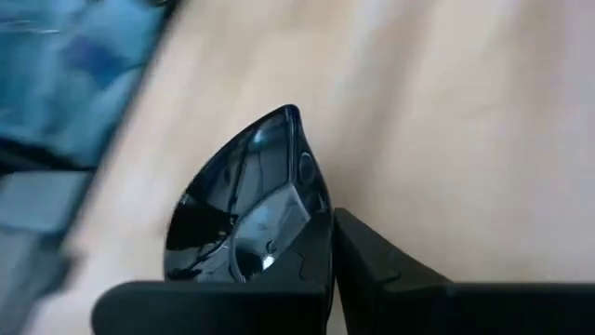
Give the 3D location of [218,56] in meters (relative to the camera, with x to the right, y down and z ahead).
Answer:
(-0.052, -0.075, 0.199)

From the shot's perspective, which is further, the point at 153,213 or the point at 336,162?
the point at 153,213

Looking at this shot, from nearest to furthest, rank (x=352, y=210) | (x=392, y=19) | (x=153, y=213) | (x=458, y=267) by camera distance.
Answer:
(x=458, y=267) < (x=352, y=210) < (x=392, y=19) < (x=153, y=213)

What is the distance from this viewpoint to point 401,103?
0.133 m

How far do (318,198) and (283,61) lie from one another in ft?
0.324

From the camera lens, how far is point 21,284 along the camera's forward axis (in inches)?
7.95

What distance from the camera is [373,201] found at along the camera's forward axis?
12.5cm

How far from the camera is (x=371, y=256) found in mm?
69

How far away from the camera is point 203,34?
8.43 inches

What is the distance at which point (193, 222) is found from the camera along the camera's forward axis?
0.123 meters

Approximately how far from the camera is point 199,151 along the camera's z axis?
17.9cm

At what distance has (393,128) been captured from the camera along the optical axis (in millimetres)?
131

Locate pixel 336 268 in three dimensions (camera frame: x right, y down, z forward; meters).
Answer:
(0.012, 0.030, 0.090)

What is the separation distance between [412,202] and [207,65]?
0.156m

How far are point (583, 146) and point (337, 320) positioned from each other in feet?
0.346

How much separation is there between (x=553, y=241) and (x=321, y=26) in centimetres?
14.4

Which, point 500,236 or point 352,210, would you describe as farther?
point 352,210
